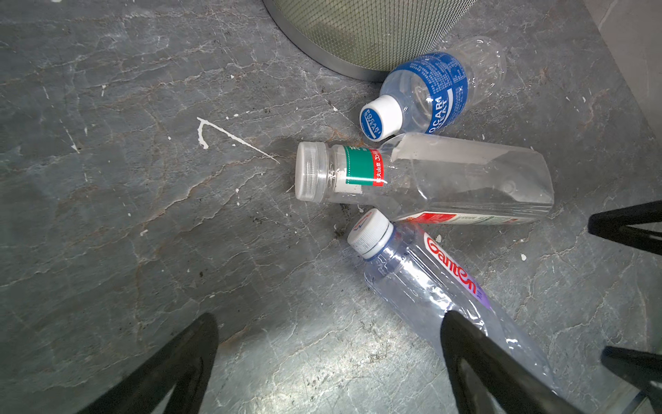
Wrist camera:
to point at the blue-labelled bottle at 442,82 how must the gripper move in left right and up down
In mm, please.
=> Right 91mm, up 80mm
how far to the bird-labelled bottle at 428,178 from gripper tips in each direction
In mm, please.
=> Right 71mm, up 25mm, forward 89mm
The blue-labelled bottle at 442,82 — how far ahead of the fingertips along the approach axis? In mm, please.
=> 139mm
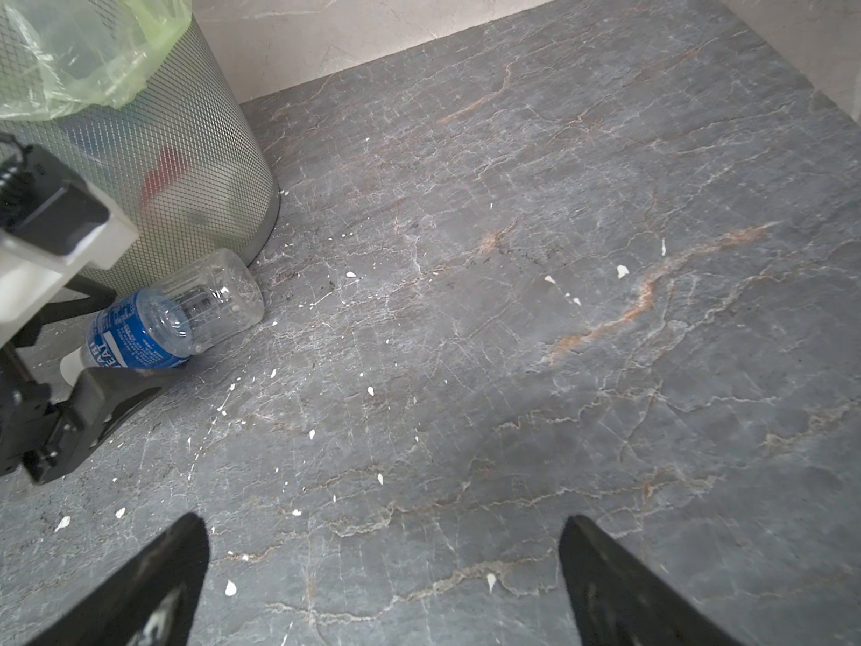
The blue-labelled bottle — how far ahead of the fingertips along the approach axis? In mm, please.
=> 189mm
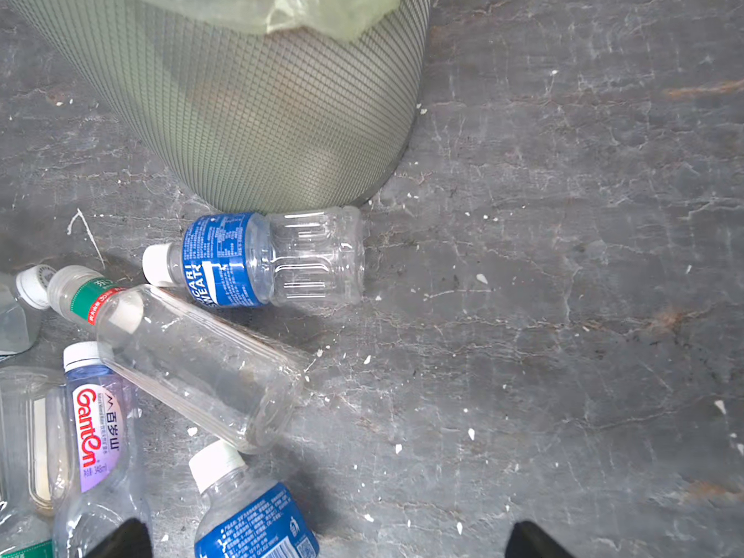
The blue label at 263,548 — how far ahead of the fingertips along the approach axis? In mm, please.
=> 69mm
